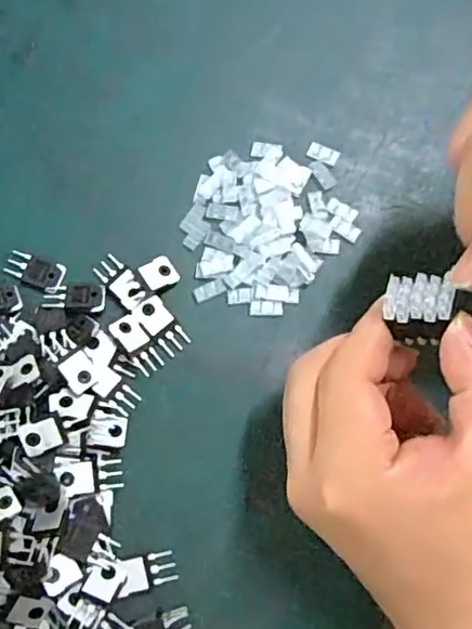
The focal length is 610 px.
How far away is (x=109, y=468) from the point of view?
27.7 centimetres

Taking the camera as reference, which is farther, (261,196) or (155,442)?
(261,196)

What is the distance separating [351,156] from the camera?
1.090 ft

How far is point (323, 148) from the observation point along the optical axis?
32.9 centimetres

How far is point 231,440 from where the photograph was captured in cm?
29.4

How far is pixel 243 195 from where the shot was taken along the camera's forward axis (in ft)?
1.049

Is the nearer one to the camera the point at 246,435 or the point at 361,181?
the point at 246,435

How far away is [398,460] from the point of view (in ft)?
0.723

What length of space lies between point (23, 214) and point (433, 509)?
0.233 metres

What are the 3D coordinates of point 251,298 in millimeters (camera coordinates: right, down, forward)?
(6, -8, 309)

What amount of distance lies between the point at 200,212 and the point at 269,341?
0.248ft

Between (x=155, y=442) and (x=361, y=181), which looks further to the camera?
(x=361, y=181)

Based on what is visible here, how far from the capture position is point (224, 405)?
0.298m

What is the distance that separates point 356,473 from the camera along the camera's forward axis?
0.219m

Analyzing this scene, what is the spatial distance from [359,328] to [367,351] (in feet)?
0.038

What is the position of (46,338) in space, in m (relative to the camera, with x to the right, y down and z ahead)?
(-0.093, 0.011, 0.286)

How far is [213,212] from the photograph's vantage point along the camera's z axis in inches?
12.51

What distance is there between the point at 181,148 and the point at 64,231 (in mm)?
77

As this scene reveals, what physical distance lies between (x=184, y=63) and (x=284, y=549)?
0.862ft

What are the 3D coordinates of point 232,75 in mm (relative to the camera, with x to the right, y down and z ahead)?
(-4, -134, 345)

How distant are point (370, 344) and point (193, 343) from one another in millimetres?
93
